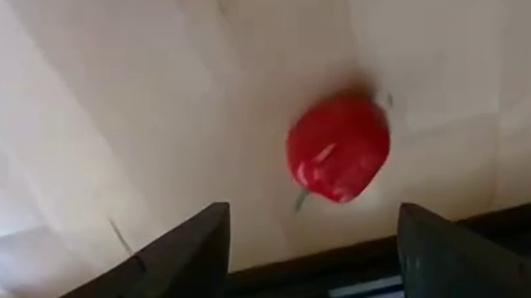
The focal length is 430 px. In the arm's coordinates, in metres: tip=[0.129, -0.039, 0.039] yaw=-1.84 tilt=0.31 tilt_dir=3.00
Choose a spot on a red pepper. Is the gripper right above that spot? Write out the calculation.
Red pepper: at (338, 149)
Spot straight below the gripper: (305, 126)
Offset right in the picture ≈ 0.010 m
Offset up in the picture ≈ -0.005 m
Picture right, in the arm's axes = (cos(yaw), sin(yaw)) = (cos(-1.84), sin(-1.84)) = (-0.266, -0.964)
Picture up, in the arm's axes = (-sin(yaw), cos(yaw)) = (0.964, -0.266)
Move = offset right × picture right + offset up × picture up = 0.010 × (-0.266, -0.964) + (-0.005) × (0.964, -0.266) = (-0.007, -0.008) m
Target = tip + move = (0.129, -0.039) + (-0.007, -0.008) = (0.122, -0.047) m
Distance to move = √((-0.007)² + (-0.008)²) = 0.011 m
Lined up (within 0.02 m)? 0.011 < 0.02, so yes
